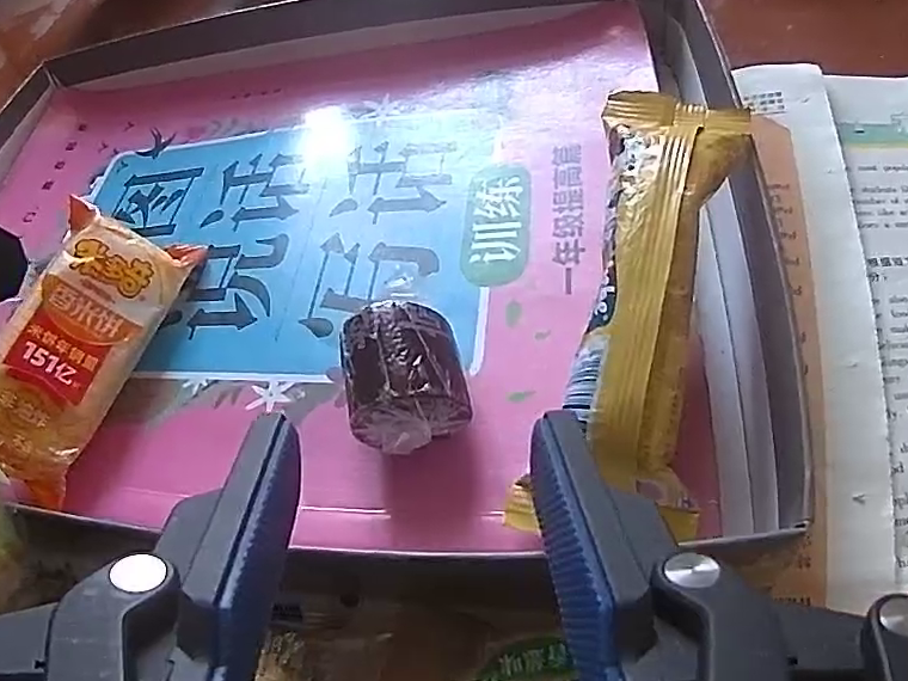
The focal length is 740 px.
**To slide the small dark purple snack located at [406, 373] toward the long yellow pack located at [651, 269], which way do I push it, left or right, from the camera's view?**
right

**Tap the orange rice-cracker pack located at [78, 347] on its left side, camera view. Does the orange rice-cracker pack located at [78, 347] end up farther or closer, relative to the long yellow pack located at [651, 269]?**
closer

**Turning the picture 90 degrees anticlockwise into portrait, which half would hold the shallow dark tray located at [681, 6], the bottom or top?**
top

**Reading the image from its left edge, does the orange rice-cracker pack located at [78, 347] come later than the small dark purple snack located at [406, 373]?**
no

